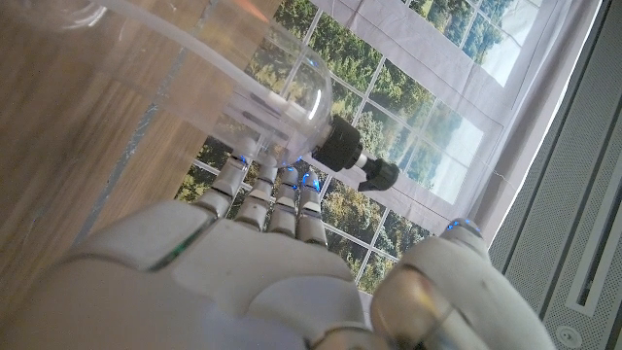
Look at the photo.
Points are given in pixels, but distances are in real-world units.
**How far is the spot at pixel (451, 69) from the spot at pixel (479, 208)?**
roughly 15.9 inches

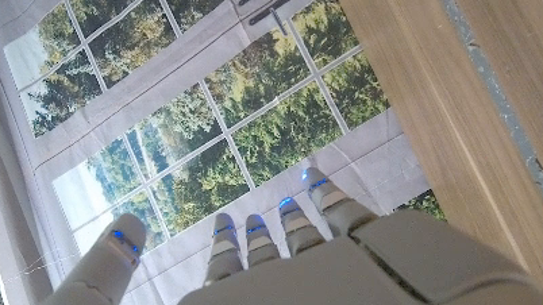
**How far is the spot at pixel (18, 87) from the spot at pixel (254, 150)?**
roughly 22.8 inches

